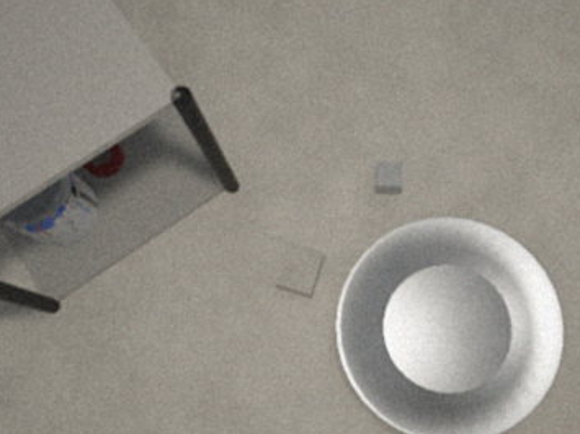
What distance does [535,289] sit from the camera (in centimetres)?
70.8

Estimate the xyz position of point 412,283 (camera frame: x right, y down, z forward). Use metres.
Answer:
(0.150, 0.081, 0.737)

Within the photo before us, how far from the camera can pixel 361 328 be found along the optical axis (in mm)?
719

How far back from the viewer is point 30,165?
559mm

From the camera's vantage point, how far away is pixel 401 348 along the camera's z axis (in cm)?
71.7

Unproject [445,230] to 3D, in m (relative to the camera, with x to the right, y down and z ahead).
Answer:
(0.189, 0.017, 0.737)

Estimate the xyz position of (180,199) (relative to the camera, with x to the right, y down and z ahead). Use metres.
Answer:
(-0.134, -0.020, 0.789)

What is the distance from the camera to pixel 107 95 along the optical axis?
57.1cm

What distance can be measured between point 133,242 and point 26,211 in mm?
129

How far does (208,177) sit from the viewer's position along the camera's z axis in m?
0.794

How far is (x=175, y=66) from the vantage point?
852 mm

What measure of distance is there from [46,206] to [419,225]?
16.41 inches

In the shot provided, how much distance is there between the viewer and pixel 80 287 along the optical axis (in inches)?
30.66

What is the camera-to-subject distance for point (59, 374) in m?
0.752

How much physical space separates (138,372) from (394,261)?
33.2 centimetres
